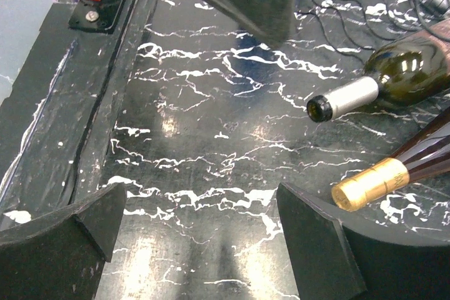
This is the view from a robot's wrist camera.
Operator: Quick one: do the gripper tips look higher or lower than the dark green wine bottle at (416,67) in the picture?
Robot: Lower
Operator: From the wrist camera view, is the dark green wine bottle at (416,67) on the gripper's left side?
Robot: No
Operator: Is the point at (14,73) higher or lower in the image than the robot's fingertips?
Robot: Higher
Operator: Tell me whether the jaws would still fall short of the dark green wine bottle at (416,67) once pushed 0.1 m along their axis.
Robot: Yes
